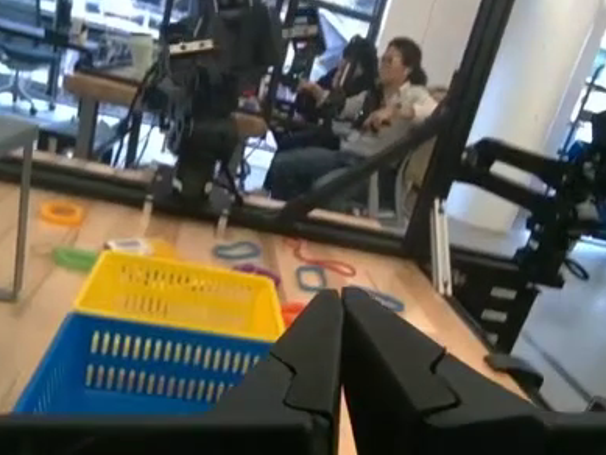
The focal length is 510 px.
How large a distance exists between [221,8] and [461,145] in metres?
0.40

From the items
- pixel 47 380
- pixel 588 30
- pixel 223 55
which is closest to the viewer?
pixel 47 380

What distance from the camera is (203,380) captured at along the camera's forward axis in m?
0.37

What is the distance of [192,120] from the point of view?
668 mm

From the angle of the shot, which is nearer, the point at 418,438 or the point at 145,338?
the point at 418,438

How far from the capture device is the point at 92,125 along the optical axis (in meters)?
2.03

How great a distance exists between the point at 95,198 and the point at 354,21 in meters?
3.69

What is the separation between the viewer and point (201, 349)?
36.8 centimetres

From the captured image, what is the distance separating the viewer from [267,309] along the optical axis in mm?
438

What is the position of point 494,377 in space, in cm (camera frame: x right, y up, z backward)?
(19.6, -15.4, -51.8)

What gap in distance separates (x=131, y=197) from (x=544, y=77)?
155.88 inches

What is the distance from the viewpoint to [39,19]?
3561mm

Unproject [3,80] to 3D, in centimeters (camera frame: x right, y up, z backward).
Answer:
(-221.0, 108.6, -366.0)

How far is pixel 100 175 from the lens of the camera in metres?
0.76

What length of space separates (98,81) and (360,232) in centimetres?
148.0

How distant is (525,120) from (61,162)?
3902 mm

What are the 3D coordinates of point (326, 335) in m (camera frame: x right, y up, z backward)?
(0.004, -0.017, -0.081)

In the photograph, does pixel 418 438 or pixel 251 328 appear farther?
pixel 251 328

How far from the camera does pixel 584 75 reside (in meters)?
3.99

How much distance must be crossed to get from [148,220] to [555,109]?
4.04 metres

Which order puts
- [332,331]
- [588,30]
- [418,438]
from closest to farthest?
[418,438]
[332,331]
[588,30]

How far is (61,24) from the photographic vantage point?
11.773ft

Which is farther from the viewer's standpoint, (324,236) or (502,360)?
(324,236)
